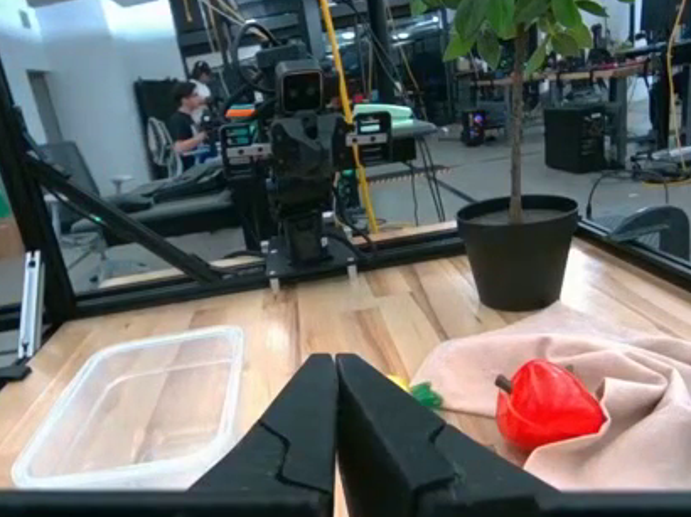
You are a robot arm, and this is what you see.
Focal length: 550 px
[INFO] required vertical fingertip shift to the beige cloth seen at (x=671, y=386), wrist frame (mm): down by 132
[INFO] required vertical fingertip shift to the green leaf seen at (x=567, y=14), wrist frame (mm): up by 103
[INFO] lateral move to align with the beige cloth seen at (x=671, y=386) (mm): right by 240
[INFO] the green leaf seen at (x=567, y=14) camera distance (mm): 428
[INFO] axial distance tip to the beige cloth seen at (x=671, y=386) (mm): 211
